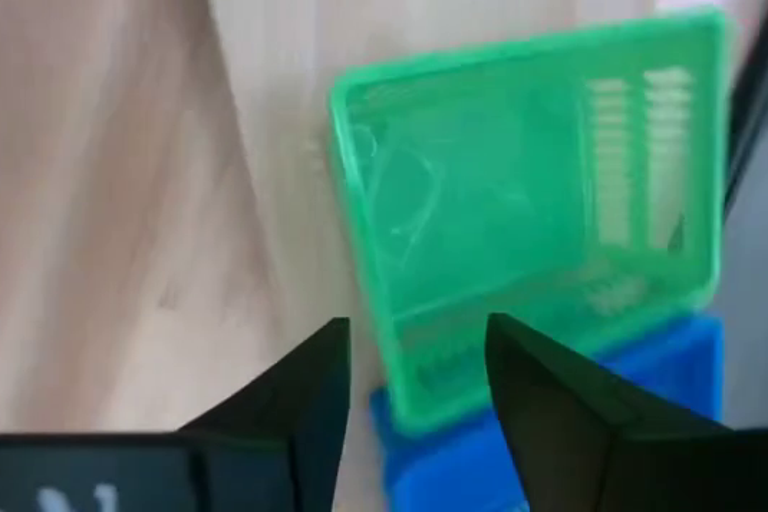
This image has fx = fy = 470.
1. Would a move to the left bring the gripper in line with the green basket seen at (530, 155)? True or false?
false
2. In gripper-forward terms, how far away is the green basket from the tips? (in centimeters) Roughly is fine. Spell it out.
fourteen centimetres
